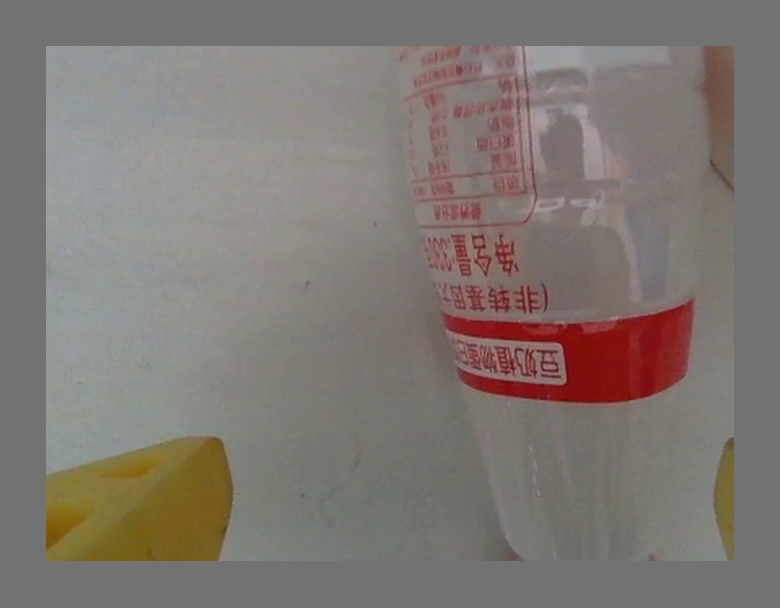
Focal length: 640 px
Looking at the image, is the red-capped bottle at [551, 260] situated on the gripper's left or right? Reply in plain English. Compared with the jaws, the red-capped bottle at [551, 260] is off to the right.
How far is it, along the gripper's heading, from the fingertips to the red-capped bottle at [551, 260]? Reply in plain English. In the gripper's forward direction, the gap from the tips to the red-capped bottle at [551, 260] measures 1.8 cm.
